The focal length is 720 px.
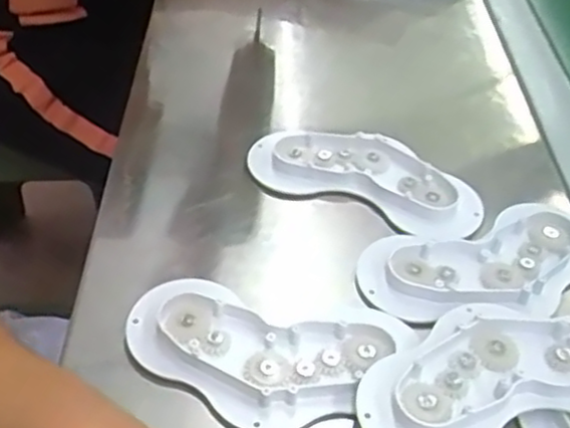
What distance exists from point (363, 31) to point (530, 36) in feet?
0.540

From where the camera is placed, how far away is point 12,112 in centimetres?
81.6

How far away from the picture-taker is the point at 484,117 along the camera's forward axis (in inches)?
30.18

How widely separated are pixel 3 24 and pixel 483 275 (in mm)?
602

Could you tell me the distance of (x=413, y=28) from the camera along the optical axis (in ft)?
2.291

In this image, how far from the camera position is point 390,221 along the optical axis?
43.6 cm

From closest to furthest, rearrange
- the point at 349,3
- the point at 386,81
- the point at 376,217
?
the point at 376,217, the point at 349,3, the point at 386,81

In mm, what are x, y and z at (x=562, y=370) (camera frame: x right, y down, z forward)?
(134, 76, 350)

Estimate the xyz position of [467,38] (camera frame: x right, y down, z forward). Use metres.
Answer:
(0.175, -0.168, 0.692)

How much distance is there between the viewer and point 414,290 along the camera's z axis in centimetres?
39.3

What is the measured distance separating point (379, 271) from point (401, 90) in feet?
1.389

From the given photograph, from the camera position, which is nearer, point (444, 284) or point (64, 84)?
point (444, 284)

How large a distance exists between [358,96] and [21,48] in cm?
37.8

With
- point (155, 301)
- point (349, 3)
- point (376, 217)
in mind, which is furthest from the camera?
point (349, 3)

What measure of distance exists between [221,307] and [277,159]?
0.404ft

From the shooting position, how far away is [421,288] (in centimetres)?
39.1

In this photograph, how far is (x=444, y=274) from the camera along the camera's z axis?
39.8cm

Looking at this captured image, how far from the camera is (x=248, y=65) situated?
56.9 cm

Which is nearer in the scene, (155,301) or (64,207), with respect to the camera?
(155,301)

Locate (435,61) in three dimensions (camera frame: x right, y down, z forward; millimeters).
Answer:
(152, -154, 729)

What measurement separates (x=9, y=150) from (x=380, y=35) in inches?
18.02

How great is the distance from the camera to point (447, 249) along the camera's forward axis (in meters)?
0.413

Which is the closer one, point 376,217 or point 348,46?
point 376,217
